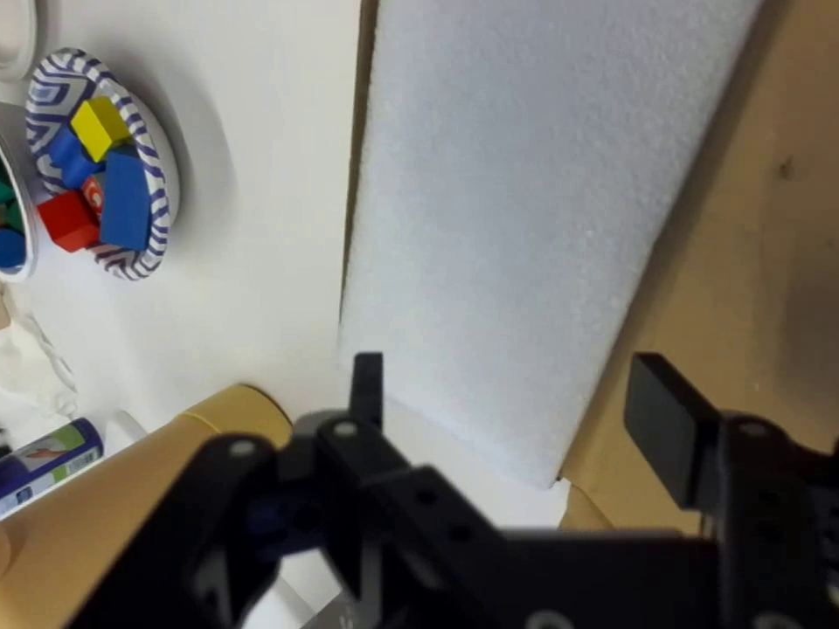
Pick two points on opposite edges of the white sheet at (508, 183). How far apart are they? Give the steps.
Physical size ≈ 12.0 cm
Edges: (366, 122), (653, 246)
Apparent size = √((653 - 366)² + (246 - 122)²) = 313 px
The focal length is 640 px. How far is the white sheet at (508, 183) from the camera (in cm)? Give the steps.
Depth = focal length × physical size / apparent size = 640 × 12.0 / 313 = 24.5 cm
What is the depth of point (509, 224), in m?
0.248
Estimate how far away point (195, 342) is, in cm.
49.0
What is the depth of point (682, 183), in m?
0.210
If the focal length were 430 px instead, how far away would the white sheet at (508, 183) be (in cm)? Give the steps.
Depth = focal length × physical size / apparent size = 430 × 12.0 / 313 = 16.5 cm
